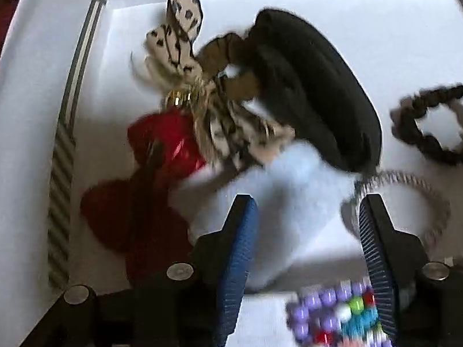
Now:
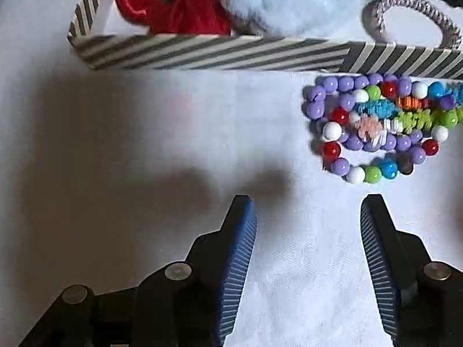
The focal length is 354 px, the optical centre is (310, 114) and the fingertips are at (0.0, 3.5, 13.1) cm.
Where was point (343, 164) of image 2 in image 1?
out of view
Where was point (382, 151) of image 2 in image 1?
out of view
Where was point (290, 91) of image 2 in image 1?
[273, 310]
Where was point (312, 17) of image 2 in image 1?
[284, 249]
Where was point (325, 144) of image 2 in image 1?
out of view
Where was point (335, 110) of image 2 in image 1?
[318, 333]
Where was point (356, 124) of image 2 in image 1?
out of view
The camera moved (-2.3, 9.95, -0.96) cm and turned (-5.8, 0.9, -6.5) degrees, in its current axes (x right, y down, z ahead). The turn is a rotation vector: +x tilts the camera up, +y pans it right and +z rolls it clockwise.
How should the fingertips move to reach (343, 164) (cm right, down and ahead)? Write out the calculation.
Match in image 1: out of view, so can't triangulate
Estimated depth ≈ 17.6 cm
Right of the camera = (x − centre x) × depth ÷ focal length = (343 − 310) × 17.6 ÷ 354 = 1.6 cm
Down from the camera = (y − centre y) × depth ÷ focal length = (164 − 114) × 17.6 ÷ 354 = 2.5 cm
Offset = (right, down, depth) − fingertips = (1.6, 2.5, 17.6) − (0.0, 3.5, 13.1) = (1.6, -1.0, 4.5) cm
If I closed now, would that point be between the fingertips? no
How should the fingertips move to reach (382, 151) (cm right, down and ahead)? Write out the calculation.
Match in image 1: out of view, so can't triangulate
Estimated depth ≈ 18.6 cm
Right of the camera = (x − centre x) × depth ÷ focal length = (382 − 310) × 18.6 ÷ 354 = 3.8 cm
Down from the camera = (y − centre y) × depth ÷ focal length = (151 − 114) × 18.6 ÷ 354 = 1.9 cm
Offset = (right, down, depth) − fingertips = (3.8, 1.9, 18.6) − (0.0, 3.5, 13.1) = (3.8, -1.6, 5.5) cm
If I closed now, would that point be between the fingertips? no
